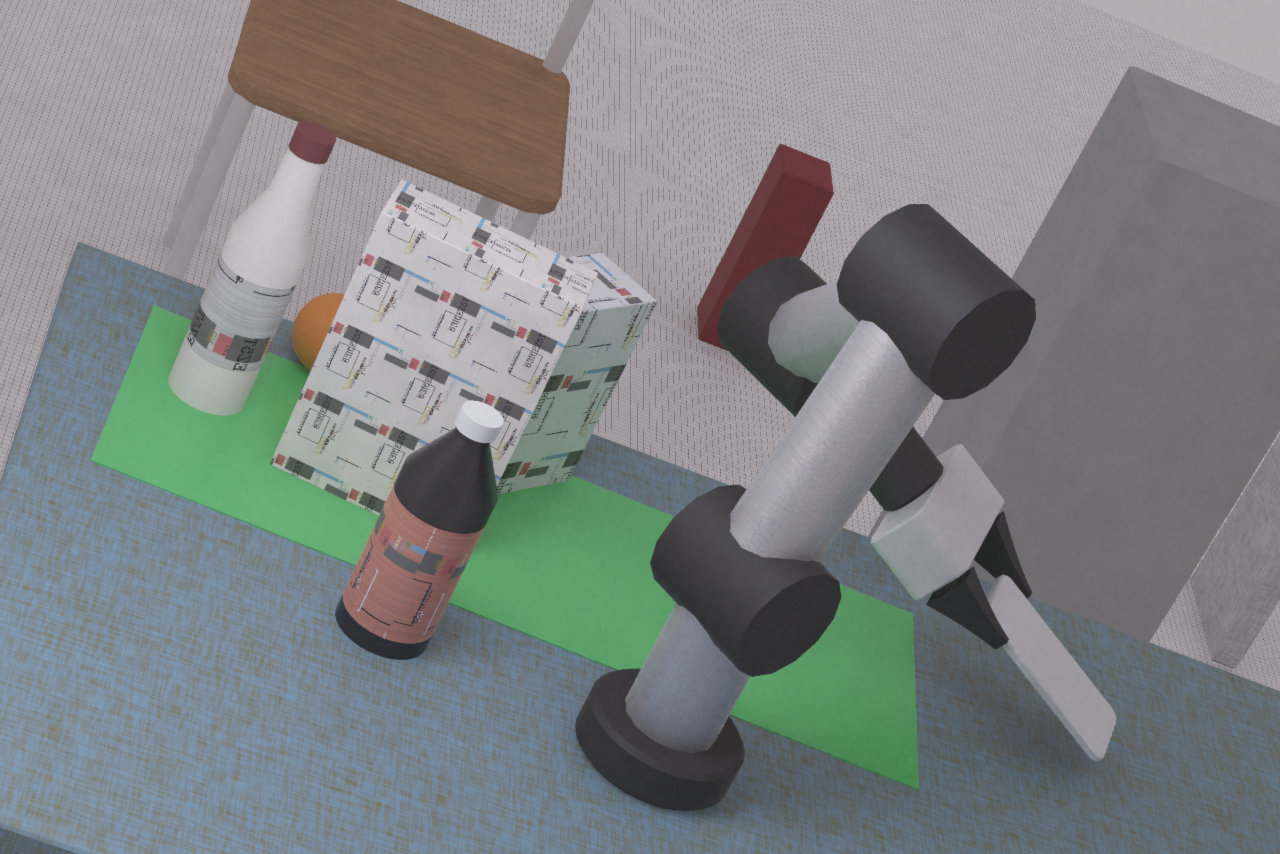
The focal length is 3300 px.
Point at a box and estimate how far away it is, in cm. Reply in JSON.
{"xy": [429, 345], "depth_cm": 235.0}
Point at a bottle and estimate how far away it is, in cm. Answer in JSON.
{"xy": [423, 539], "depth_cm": 222.5}
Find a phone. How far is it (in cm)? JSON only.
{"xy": [1052, 670], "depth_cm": 251.6}
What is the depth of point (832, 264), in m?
5.46
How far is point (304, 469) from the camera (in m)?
2.41
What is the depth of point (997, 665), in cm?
262.1
